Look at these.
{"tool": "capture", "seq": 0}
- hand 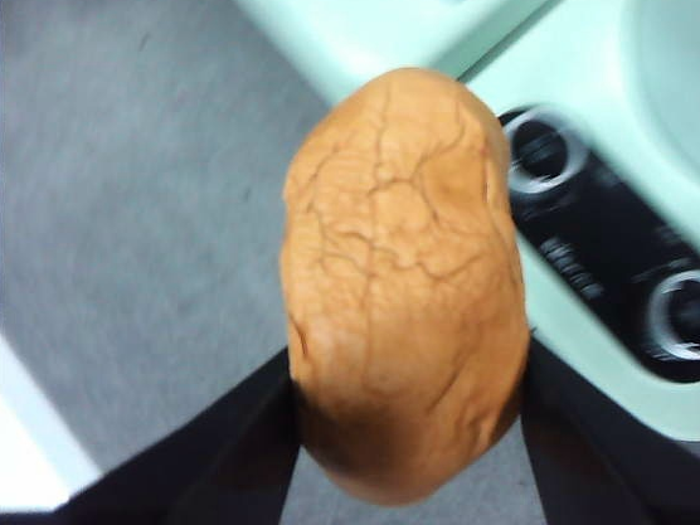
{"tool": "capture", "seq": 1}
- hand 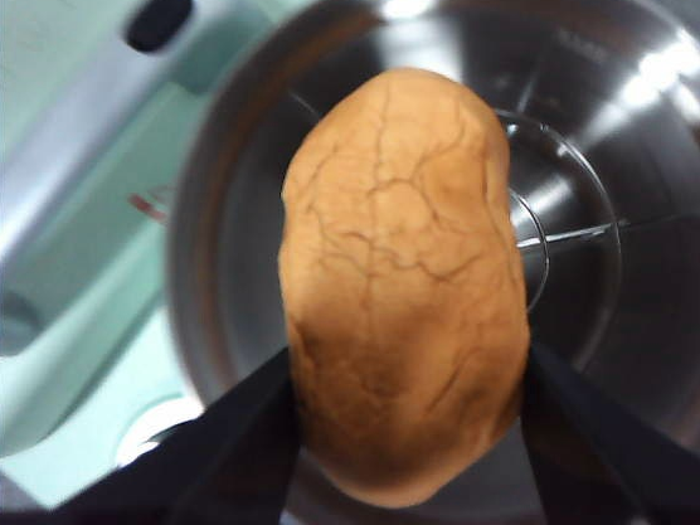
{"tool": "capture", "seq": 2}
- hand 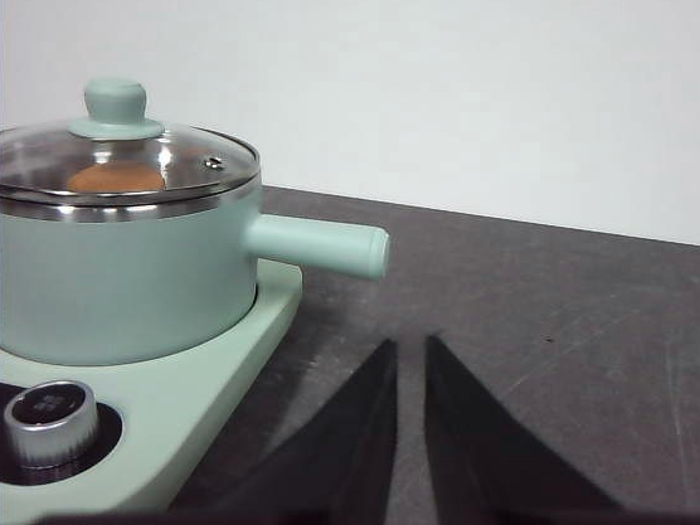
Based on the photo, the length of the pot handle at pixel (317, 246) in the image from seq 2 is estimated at 8.3 cm.
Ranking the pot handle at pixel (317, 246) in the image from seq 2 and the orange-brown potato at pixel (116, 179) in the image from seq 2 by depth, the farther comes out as the pot handle.
